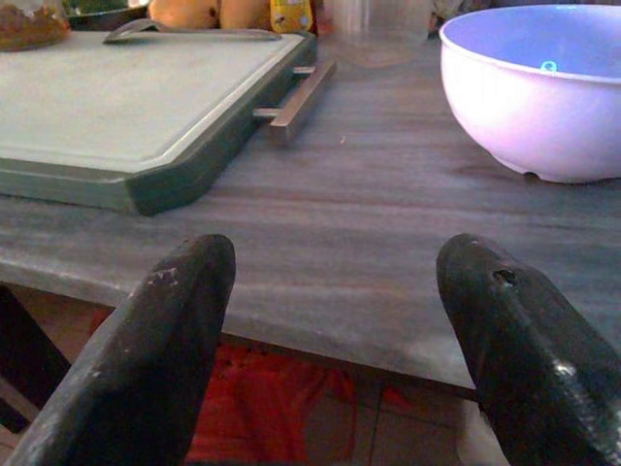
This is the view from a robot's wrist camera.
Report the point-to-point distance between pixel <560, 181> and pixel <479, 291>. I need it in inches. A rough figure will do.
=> 6 inches
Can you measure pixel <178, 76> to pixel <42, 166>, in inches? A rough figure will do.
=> 5 inches
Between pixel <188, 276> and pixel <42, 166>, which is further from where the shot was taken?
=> pixel <42, 166>
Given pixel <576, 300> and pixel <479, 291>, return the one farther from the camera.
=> pixel <576, 300>
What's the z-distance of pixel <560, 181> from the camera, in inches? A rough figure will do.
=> 8 inches
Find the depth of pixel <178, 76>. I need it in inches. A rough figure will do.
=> 11 inches
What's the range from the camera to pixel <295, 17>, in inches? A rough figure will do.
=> 16 inches
